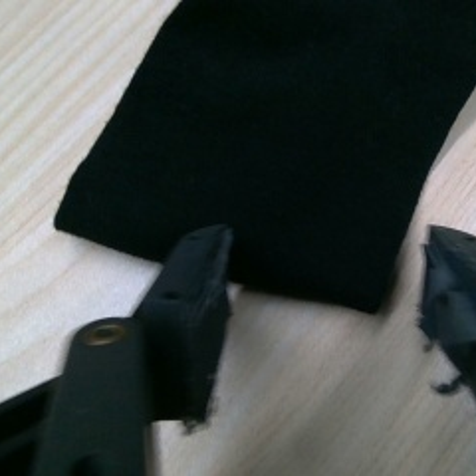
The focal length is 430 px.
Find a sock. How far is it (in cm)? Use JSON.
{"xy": [286, 129], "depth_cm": 11.0}
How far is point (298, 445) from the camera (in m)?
0.102
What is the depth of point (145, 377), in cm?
6.1
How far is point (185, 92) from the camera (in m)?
0.118
